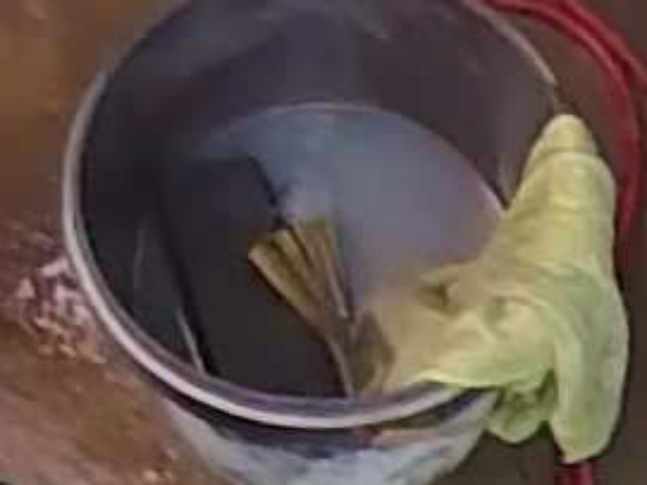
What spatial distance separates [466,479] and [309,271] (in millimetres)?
169

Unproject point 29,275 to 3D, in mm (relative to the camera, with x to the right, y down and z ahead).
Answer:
(-174, 20, 876)

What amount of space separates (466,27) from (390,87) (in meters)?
0.067

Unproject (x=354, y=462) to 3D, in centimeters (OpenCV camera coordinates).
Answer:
(1.5, 10.5, 70.8)

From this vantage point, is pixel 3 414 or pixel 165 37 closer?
pixel 165 37

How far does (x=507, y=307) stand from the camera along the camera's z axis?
620 mm

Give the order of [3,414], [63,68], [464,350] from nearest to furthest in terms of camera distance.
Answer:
[464,350]
[3,414]
[63,68]

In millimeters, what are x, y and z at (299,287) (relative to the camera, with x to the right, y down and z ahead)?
(-12, 23, 749)

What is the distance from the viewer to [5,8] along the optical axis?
3.265 ft

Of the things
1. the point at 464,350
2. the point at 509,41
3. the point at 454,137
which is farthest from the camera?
the point at 454,137

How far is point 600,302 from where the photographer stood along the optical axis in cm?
62.6

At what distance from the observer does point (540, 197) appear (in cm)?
65.1

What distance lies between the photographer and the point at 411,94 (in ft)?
2.483

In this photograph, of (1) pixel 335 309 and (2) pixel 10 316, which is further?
(2) pixel 10 316

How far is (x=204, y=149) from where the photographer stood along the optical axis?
2.599 ft

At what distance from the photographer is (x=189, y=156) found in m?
0.794

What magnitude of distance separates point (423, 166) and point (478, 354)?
0.218 metres

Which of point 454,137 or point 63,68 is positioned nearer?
point 454,137

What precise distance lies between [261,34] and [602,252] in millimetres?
211

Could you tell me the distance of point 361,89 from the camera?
764mm

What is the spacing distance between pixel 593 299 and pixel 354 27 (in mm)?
193

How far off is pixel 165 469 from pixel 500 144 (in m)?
0.267

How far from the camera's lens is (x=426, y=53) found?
0.728 metres
